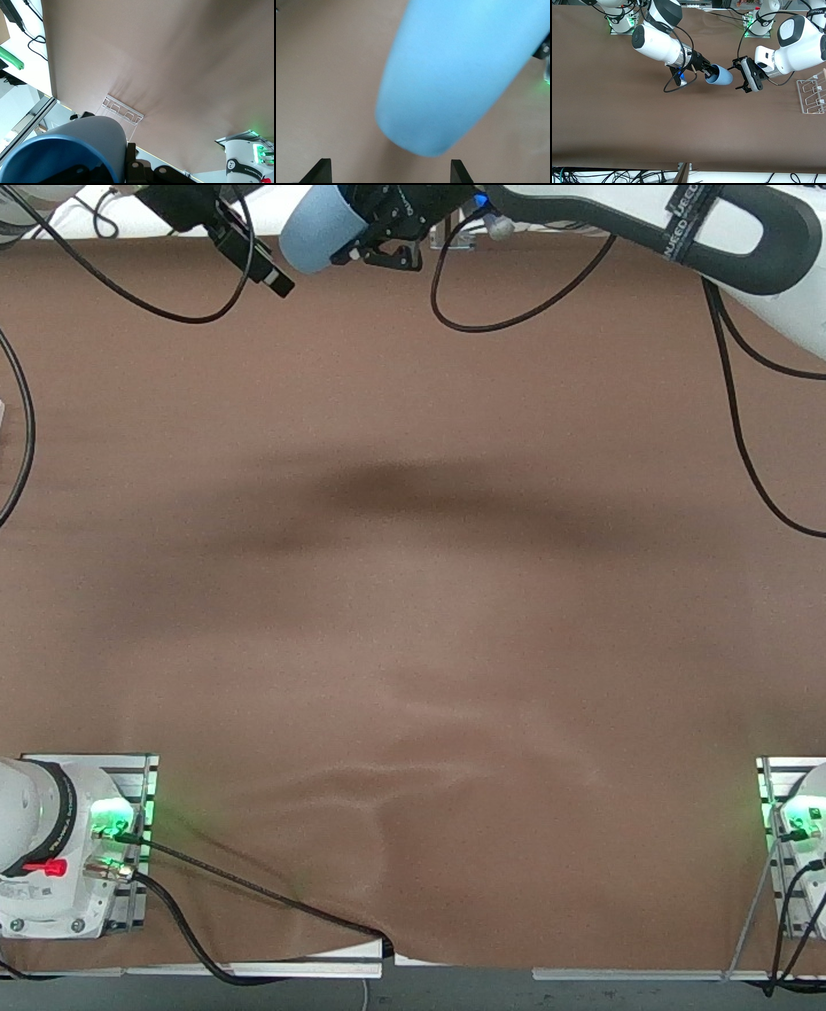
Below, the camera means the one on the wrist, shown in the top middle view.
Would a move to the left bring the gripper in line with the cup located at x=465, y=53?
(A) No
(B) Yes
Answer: A
